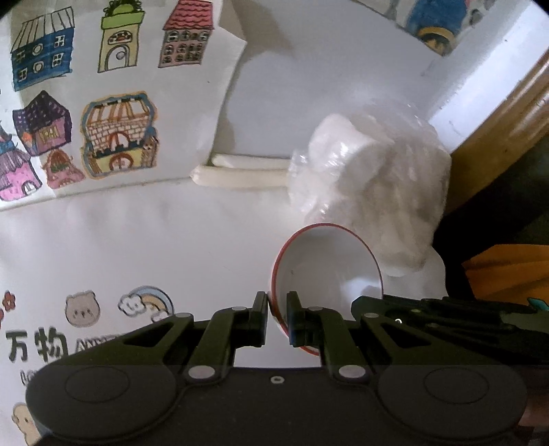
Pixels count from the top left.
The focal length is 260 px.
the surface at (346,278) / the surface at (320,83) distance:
19.9 cm
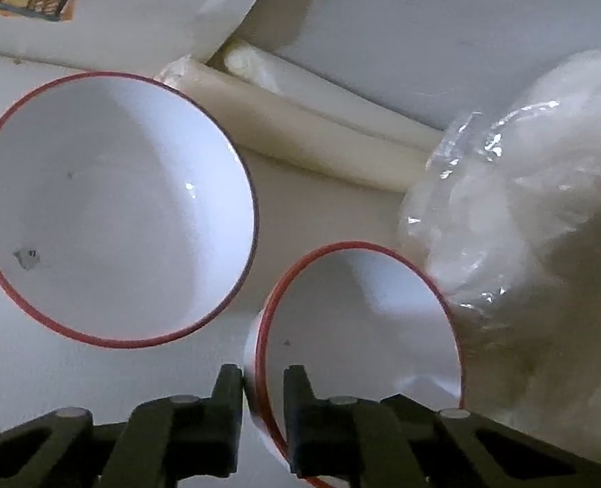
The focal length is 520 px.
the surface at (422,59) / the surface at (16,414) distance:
21.1 cm
